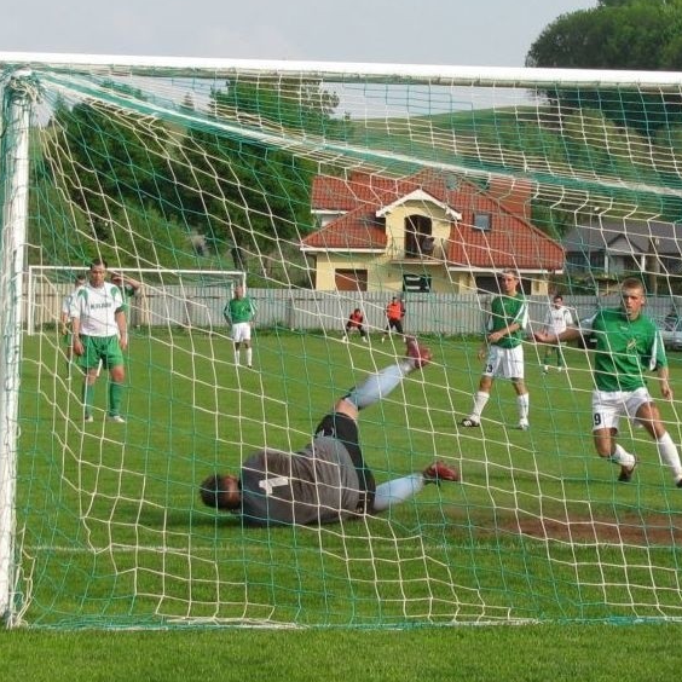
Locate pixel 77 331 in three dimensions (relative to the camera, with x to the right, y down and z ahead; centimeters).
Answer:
(-265, -9, 1385)

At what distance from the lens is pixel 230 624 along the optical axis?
644 cm

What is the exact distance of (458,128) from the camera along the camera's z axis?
8.16 metres

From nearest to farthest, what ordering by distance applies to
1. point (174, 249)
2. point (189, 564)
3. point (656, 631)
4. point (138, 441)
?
point (656, 631) → point (189, 564) → point (174, 249) → point (138, 441)

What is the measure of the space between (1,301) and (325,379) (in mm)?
14390

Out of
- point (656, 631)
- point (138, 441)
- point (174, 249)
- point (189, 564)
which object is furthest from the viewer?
point (138, 441)

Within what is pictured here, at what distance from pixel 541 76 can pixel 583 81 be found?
0.23 m

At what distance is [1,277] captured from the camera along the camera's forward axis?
660cm

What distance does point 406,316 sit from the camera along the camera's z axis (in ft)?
36.8

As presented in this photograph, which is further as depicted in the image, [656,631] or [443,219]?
[443,219]

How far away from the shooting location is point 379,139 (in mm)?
8199

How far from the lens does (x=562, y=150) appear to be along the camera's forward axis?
8.69m

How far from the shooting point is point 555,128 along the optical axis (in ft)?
27.3

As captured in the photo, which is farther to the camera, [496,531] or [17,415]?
[496,531]

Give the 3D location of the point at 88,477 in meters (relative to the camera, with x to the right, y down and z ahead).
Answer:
(-1.98, 1.07, 10.82)

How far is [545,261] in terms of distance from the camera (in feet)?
34.8

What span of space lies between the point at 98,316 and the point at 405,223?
673 centimetres

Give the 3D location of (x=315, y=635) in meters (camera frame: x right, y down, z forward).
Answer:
(-0.12, 1.34, 6.27)

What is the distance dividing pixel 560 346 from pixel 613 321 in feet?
2.00

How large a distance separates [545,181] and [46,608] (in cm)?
402

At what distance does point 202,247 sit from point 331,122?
5.13 feet

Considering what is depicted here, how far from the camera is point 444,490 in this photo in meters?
10.7
